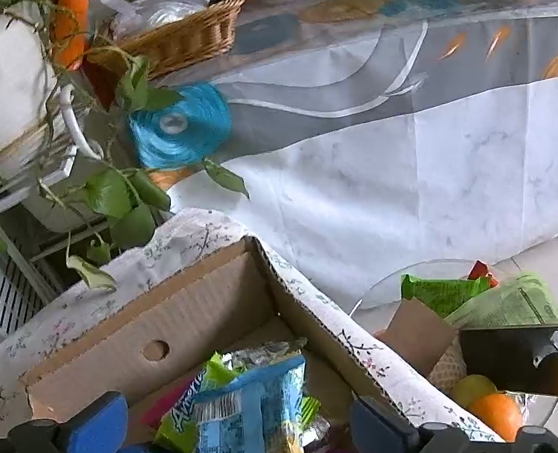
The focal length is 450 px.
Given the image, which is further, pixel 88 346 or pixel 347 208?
pixel 347 208

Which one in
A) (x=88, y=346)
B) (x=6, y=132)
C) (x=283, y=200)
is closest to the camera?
(x=88, y=346)

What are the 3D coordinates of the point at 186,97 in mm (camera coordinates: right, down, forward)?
(-90, -132, 435)

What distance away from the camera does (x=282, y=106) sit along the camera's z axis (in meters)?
0.466

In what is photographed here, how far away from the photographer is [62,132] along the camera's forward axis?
1.311ft

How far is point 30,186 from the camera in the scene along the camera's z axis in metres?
0.349

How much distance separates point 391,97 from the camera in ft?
1.582

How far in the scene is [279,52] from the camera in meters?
0.454

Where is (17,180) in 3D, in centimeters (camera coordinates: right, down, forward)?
(-23.9, -5.1, 36.8)

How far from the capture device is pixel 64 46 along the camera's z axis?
42.2 centimetres

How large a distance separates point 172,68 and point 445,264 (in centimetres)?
45.7

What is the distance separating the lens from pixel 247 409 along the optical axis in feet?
0.689

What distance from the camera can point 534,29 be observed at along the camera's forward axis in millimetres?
457

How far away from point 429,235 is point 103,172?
445 millimetres

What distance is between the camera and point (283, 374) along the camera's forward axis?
21.9cm

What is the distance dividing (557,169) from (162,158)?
562mm

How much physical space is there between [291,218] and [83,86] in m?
0.290

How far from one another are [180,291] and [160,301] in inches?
0.59

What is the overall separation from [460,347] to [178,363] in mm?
341

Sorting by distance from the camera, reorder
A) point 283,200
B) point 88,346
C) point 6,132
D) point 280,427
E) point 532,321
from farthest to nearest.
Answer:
1. point 283,200
2. point 532,321
3. point 6,132
4. point 88,346
5. point 280,427

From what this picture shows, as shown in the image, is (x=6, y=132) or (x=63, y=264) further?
(x=63, y=264)

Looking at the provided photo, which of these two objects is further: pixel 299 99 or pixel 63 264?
pixel 63 264

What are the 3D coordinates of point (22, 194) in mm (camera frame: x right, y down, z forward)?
(-222, -35, 350)
